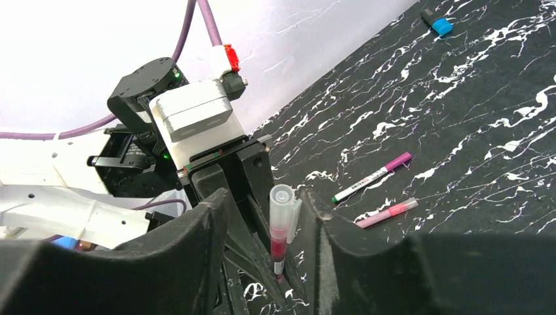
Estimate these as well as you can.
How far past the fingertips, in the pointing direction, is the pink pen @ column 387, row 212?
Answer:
Roughly 0.121 m.
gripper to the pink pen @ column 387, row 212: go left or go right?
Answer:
Right.
